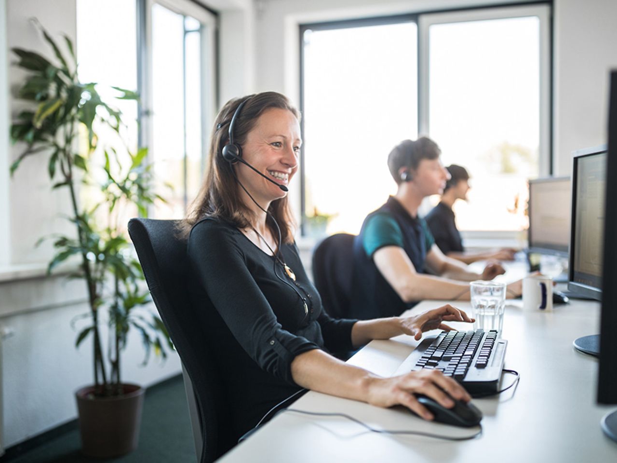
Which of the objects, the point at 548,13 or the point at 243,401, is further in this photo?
the point at 548,13

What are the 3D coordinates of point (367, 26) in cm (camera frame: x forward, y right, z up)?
(448, 45, 159)

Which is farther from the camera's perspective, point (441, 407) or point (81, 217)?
point (81, 217)

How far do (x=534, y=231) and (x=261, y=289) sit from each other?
200 cm

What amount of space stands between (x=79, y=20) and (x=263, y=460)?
9.18 ft

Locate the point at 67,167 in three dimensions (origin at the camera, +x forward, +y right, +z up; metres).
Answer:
(2.59, -1.08, 0.29)

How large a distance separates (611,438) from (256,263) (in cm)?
77

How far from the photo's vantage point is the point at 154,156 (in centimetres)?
356

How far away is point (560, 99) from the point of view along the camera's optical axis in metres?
3.89

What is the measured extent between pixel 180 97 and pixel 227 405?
3051 millimetres

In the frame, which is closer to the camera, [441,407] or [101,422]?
[441,407]

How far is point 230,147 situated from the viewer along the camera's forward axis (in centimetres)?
142

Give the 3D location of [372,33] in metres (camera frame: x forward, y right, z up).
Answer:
(4.48, 0.50, 1.53)

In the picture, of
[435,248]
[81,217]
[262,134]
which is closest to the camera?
[262,134]

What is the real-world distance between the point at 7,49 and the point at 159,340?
133 centimetres

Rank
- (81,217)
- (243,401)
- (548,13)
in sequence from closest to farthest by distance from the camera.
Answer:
1. (243,401)
2. (81,217)
3. (548,13)

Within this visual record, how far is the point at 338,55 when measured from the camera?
15.0 ft

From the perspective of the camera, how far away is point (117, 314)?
7.95ft

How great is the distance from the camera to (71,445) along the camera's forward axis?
2504mm

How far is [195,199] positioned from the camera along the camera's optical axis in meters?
1.48

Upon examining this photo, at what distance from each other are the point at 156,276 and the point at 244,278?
17cm

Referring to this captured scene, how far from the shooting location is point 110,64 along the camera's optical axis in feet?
10.3

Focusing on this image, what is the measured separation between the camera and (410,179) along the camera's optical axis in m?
2.55
